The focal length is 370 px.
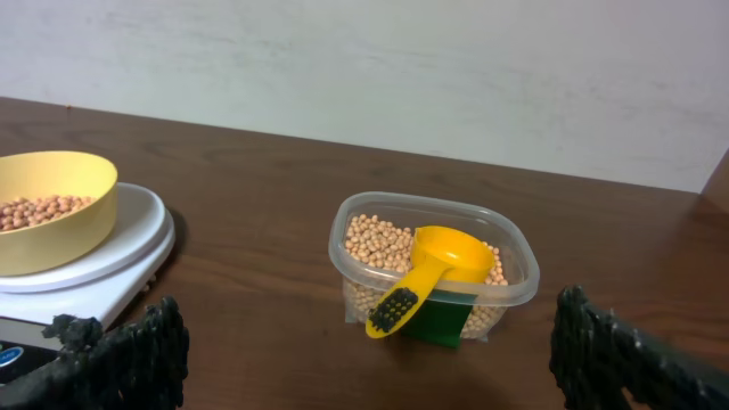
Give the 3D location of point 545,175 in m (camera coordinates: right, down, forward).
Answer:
(0.303, -0.044, 0.605)

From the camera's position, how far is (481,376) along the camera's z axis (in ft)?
0.908

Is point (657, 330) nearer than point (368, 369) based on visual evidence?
No

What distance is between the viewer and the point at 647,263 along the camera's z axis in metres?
0.428

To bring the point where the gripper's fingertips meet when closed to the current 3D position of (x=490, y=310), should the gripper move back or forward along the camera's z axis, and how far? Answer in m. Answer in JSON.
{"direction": "forward", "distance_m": 0.173}

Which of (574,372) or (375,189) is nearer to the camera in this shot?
(574,372)

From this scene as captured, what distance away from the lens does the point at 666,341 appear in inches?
12.95

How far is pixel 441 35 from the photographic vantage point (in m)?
0.529

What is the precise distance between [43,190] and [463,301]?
1.184 feet

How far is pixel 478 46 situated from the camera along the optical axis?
0.532 meters

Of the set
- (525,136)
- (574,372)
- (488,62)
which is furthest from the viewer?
(525,136)

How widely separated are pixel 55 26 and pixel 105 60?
0.077 m

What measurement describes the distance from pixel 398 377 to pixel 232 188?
307 mm

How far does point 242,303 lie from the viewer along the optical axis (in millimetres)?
311

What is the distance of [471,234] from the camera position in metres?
0.343

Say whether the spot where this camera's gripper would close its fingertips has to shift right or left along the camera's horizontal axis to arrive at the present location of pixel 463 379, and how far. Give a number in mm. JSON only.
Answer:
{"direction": "right", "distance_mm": 76}

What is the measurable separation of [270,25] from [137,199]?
0.323 metres

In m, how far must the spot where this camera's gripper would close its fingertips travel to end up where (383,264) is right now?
0.186

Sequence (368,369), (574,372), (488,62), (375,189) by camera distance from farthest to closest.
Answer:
(488,62) → (375,189) → (368,369) → (574,372)

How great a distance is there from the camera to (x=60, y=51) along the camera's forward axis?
1.871ft

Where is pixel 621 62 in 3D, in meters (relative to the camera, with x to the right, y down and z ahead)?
(0.379, -0.205, 0.532)

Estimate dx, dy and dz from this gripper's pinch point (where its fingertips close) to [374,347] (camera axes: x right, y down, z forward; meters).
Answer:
(0.011, 0.079, 0.194)

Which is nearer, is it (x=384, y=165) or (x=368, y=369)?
(x=368, y=369)

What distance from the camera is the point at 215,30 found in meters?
0.542

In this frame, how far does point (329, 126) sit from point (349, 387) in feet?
1.426

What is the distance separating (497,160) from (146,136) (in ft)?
1.848

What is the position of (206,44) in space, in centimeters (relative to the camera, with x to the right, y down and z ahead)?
(-23.2, -23.8, 55.3)
